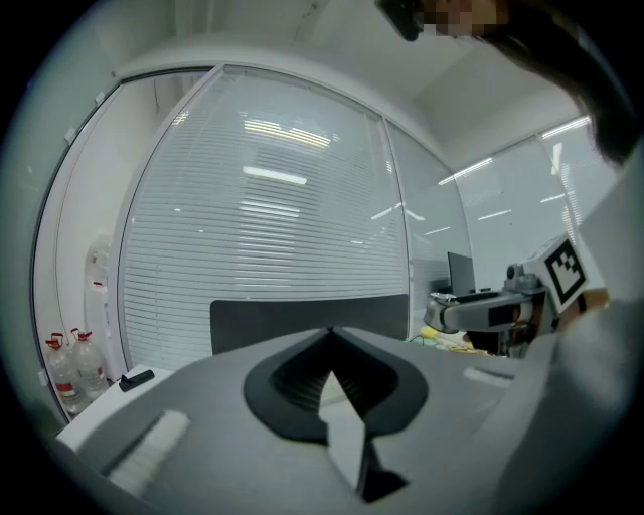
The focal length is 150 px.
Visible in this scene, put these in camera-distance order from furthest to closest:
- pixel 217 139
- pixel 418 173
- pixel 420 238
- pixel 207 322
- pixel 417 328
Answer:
pixel 418 173 > pixel 420 238 > pixel 417 328 > pixel 217 139 > pixel 207 322

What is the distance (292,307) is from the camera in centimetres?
43.9

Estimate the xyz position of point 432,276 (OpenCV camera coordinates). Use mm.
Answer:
(684, 130, 835)

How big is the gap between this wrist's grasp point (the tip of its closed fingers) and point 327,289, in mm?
423

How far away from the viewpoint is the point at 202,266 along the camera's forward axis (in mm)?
378

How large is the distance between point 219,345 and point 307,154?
0.770m

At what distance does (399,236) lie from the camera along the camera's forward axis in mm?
739

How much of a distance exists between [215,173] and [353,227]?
56.3 centimetres

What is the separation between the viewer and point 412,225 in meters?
0.798

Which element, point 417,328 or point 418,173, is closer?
point 417,328

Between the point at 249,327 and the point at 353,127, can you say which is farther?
the point at 353,127

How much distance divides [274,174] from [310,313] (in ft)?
1.674

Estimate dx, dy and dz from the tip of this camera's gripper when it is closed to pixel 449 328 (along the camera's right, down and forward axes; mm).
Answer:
(128, 26, 17)

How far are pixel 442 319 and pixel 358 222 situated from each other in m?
0.543

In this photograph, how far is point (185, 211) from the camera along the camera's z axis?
1.214 ft

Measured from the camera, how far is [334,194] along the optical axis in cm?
60.6

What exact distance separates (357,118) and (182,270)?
4.088 ft

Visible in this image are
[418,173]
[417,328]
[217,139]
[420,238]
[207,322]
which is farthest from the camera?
[418,173]

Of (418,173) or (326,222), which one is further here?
(418,173)

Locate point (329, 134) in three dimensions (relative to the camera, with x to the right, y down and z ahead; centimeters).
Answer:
(2.9, -63.1, 66.1)

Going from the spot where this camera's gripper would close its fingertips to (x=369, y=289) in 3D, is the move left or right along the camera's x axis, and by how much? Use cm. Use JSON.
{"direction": "right", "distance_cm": 18.3}

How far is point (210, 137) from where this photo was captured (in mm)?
420

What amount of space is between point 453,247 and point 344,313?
1.181 metres

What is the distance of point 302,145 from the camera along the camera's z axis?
0.583 metres

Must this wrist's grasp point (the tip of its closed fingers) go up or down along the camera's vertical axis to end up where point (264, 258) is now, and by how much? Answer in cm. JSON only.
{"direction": "up", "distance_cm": 4.6}

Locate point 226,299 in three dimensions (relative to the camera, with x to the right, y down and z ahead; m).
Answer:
(-0.286, 0.129, 0.393)

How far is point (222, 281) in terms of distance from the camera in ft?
1.305
